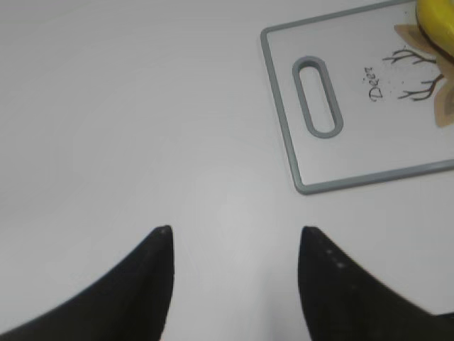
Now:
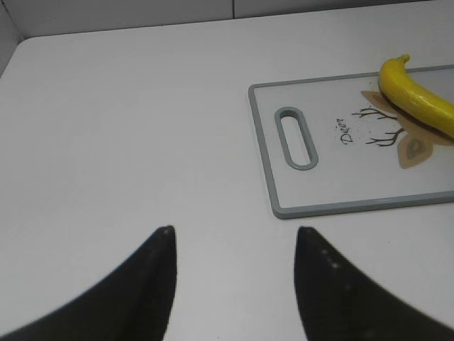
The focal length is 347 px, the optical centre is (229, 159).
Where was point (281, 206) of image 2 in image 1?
[303, 182]
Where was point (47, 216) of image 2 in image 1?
[73, 206]
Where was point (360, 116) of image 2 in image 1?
[392, 61]
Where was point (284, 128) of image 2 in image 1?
[303, 84]
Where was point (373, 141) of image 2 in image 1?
[406, 94]
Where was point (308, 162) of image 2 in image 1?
[332, 127]
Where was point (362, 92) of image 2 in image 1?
[395, 27]
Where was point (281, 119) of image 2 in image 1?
[300, 72]
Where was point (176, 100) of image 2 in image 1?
[180, 56]
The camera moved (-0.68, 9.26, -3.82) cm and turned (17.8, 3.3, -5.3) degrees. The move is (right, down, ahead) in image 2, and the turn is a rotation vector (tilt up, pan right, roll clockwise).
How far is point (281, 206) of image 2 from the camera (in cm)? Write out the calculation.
Match in image 1: (303, 182)
Lens distortion: small
Without the rotation = (303, 182) rotated by (-17.8, -3.3, 5.3) degrees = (279, 302)
Shift in y = 302 - 206 = 96 px
Pixels from centre = 302 - 159 = 143 px
Depth = (focal length · move down - pixels from centre · move ahead) / shift = (347 · 9.26 - 143 · (-3.82)) / 96 = (3213.22 - (-546.26)) / 96 = 3759.48 / 96 = 39.2 cm
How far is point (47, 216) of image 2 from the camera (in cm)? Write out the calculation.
Match in image 1: (73, 206)
Lens distortion: small
Without the rotation = (73, 206) rotated by (-17.8, -3.3, 5.3) degrees = (23, 310)
Shift in y = 310 - 216 = 94 px
Pixels from centre = 310 - 159 = 151 px
Depth = (focal length · move down - pixels from centre · move ahead) / shift = (347 · 9.26 - 151 · (-3.82)) / 94 = (3213.22 - (-576.82)) / 94 = 3790.04 / 94 = 40.3 cm
